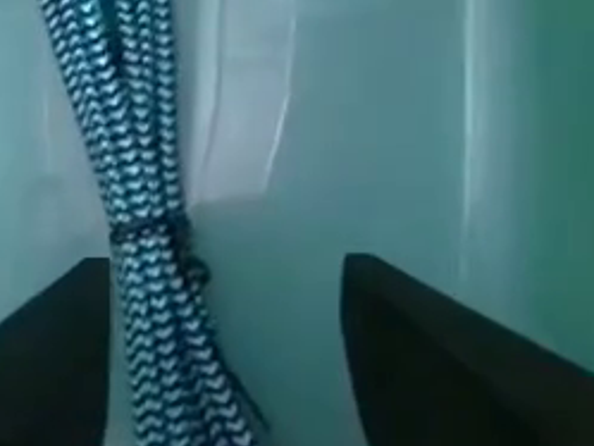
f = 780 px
Question: What's the as-the-crow-flies distance from the surface at x=270, y=10 to the surface at x=506, y=442?
(A) 56 millimetres
(B) 98 millimetres
Answer: (B) 98 millimetres

Question: Which of the surface at x=294, y=230 and the surface at x=506, y=442 is the camera farther from?
(A) the surface at x=506, y=442
(B) the surface at x=294, y=230
Answer: (B) the surface at x=294, y=230

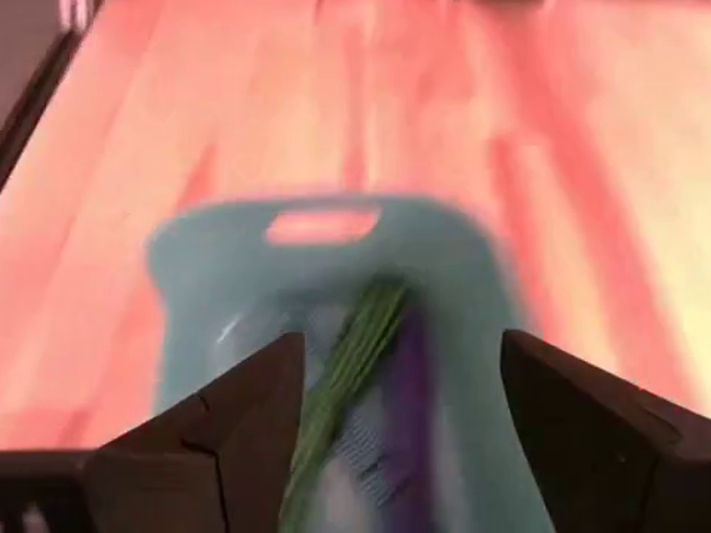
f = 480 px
Question: What's the as-the-crow-flies distance from the surface at x=443, y=256 to the surface at x=454, y=259? Measure in mm.
Answer: 6 millimetres

Question: Which of the surface at x=443, y=256 and the surface at x=671, y=101 is the camera farther from?
(A) the surface at x=671, y=101
(B) the surface at x=443, y=256
Answer: (A) the surface at x=671, y=101

